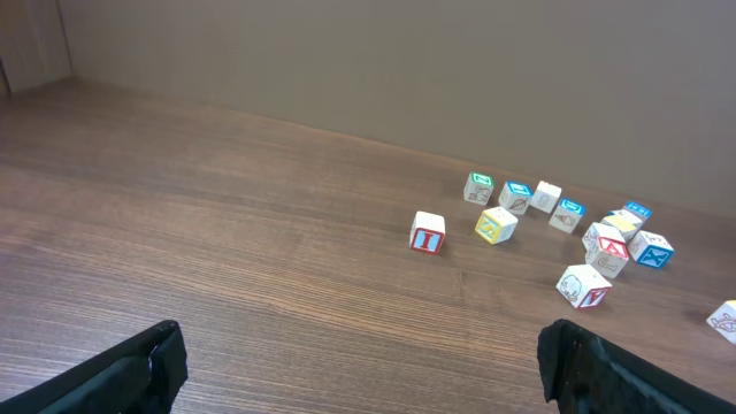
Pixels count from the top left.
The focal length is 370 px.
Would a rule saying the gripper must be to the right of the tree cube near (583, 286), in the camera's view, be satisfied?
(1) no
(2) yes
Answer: (1)
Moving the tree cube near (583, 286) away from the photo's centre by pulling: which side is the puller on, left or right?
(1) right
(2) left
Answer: (1)
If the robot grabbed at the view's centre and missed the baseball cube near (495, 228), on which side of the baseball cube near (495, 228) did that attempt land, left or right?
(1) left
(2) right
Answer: (1)
